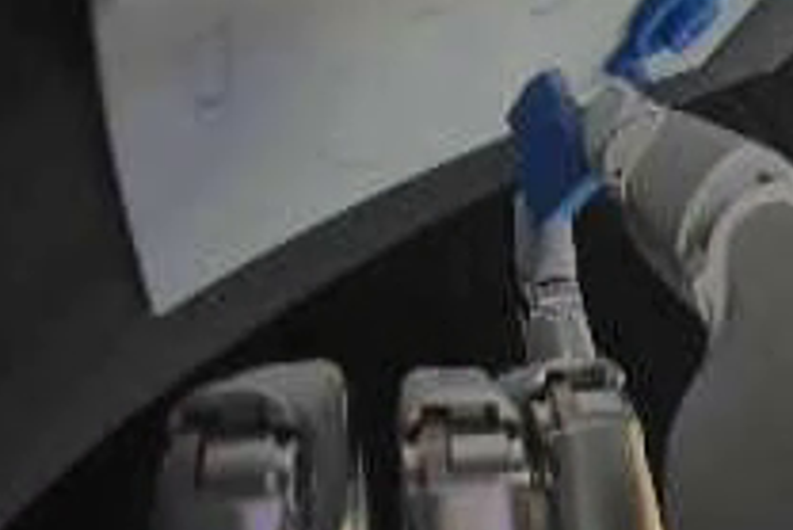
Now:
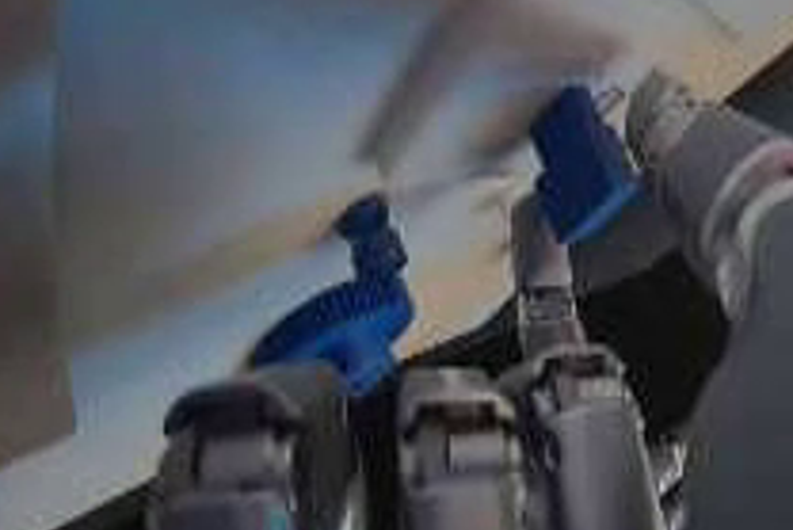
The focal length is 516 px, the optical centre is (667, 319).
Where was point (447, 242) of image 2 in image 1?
out of view
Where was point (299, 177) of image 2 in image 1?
out of view
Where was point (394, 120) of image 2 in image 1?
out of view
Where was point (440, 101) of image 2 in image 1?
out of view
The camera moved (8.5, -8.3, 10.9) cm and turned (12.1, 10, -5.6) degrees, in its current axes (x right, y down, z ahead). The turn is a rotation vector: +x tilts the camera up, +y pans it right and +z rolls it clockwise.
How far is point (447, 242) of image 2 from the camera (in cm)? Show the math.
Match in image 1: out of view, so can't triangulate
Depth by eye ≈ 18.3 cm
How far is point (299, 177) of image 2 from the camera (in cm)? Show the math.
Match in image 1: out of view, so can't triangulate
Depth by eye ≈ 9.0 cm
